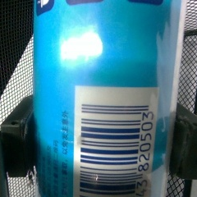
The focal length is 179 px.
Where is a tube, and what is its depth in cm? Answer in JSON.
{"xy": [98, 74], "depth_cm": 5.3}
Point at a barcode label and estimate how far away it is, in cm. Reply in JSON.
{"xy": [114, 139], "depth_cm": 5.7}
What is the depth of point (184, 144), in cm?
7.1
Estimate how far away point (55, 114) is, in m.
0.060
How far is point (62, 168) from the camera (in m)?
0.063
